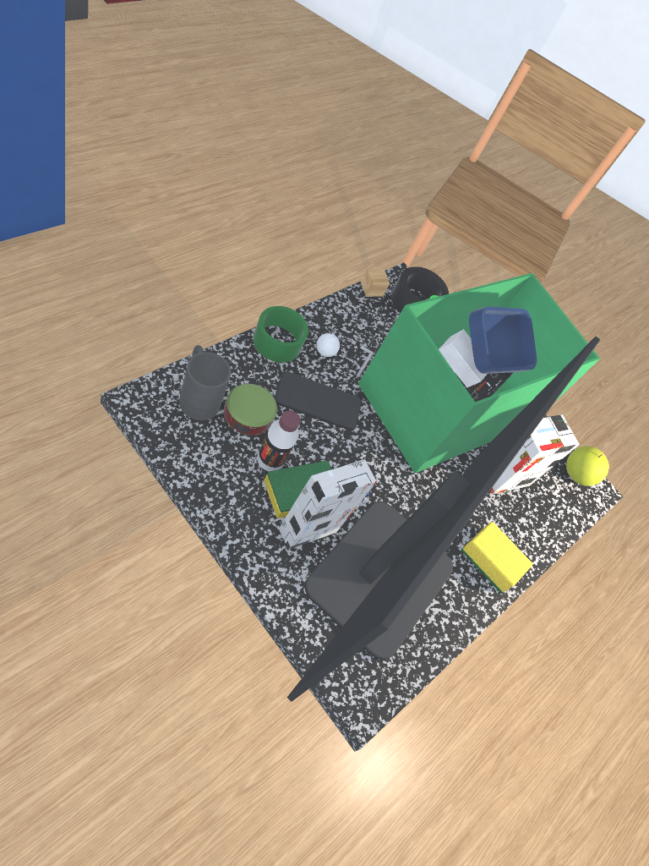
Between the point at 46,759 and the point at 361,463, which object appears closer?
the point at 361,463

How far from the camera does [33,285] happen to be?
2136 millimetres

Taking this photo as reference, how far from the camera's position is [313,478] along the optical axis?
92.6 cm

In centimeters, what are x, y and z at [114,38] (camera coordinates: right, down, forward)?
(-88.7, -166.5, 290.9)

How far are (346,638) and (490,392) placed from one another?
0.582 m

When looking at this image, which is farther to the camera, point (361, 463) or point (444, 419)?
point (444, 419)

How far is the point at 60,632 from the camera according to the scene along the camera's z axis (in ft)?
5.398

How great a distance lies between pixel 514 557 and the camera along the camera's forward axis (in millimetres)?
1130

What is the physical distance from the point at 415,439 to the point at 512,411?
0.174m

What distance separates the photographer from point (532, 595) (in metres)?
2.107

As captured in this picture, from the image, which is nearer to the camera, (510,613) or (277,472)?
(277,472)

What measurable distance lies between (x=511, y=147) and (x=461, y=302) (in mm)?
2646

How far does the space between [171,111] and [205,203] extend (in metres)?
0.523

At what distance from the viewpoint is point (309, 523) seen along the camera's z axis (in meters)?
0.987

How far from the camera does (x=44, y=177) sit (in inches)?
82.37

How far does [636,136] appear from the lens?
3.248m

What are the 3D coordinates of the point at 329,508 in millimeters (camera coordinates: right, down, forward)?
(7, 106, 965)
